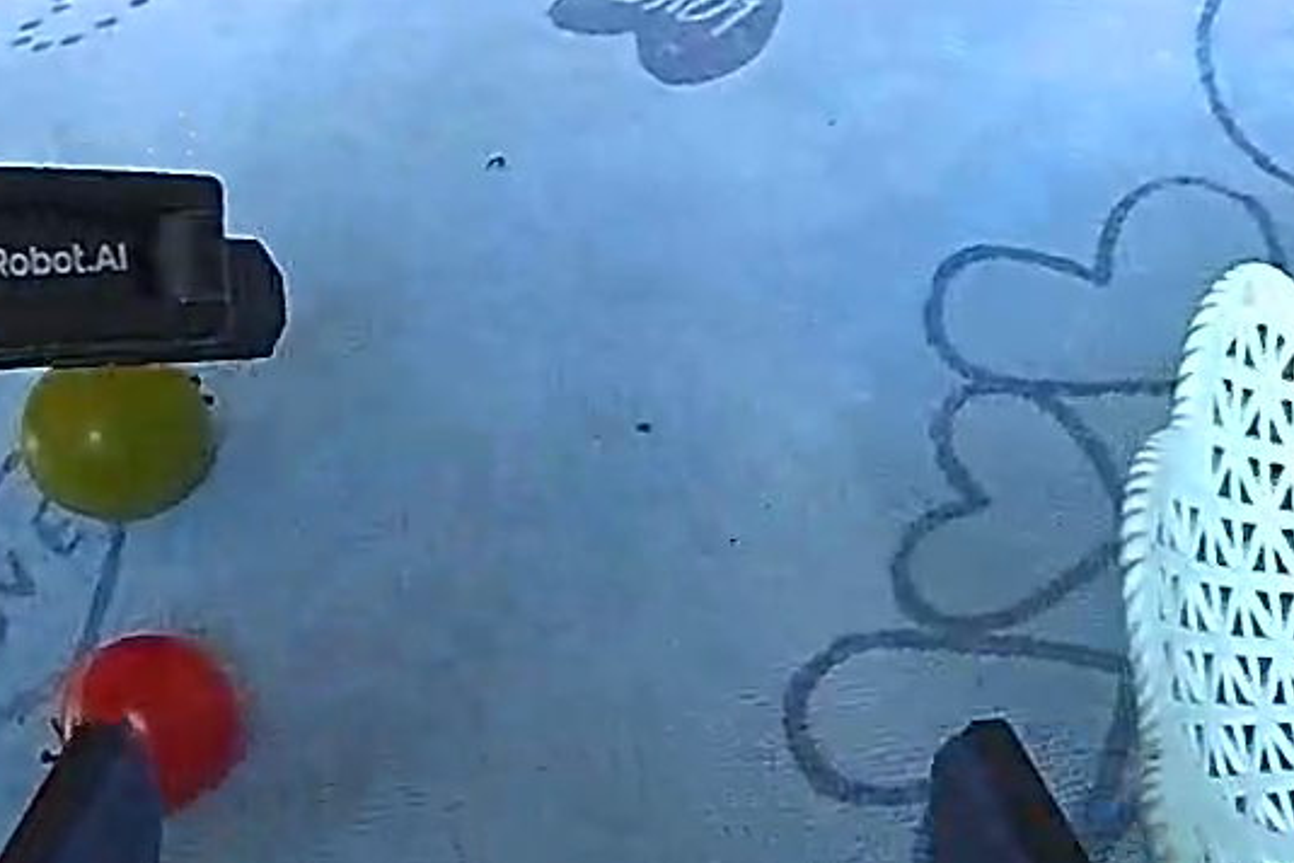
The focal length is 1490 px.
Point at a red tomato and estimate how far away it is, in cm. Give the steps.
Position in the image: (163, 685)
Edges: (93, 654), (234, 765)
Span in the image = √((234 - 93)² + (765 - 654)²) = 179 px
Actual span ≈ 2.8 cm
Distance from the camera = focal length · actual span / span in the image = 1490 · 2.8 / 179 = 23.3 cm
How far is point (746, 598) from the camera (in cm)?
23.6
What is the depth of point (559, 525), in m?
0.256
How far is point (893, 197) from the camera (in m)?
0.307
